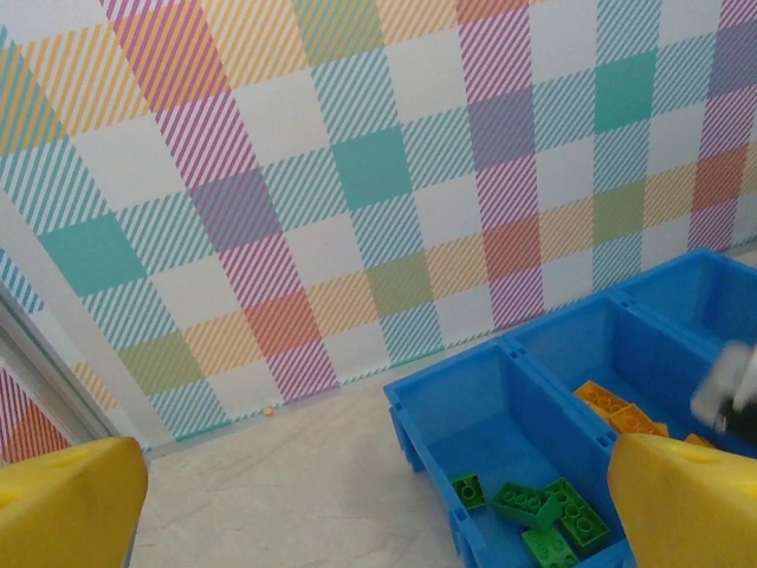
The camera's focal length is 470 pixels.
1. Is the binned green brick at <532, 508> more than 2.9 in wide, edge to edge?
1) Yes
2) No
2)
